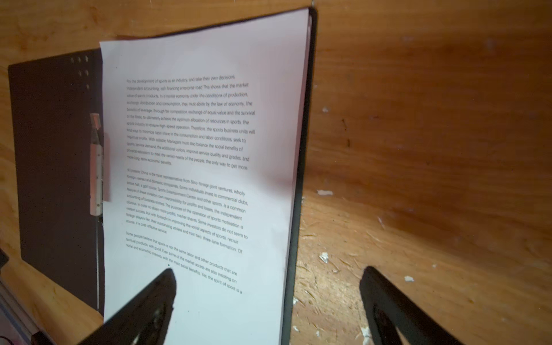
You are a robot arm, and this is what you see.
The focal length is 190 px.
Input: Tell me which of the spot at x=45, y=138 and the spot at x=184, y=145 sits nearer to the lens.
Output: The spot at x=184, y=145
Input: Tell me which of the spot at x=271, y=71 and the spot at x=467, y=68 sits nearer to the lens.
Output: The spot at x=467, y=68
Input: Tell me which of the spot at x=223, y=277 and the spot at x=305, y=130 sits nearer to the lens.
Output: The spot at x=305, y=130
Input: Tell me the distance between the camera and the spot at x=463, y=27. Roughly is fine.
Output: 4 inches
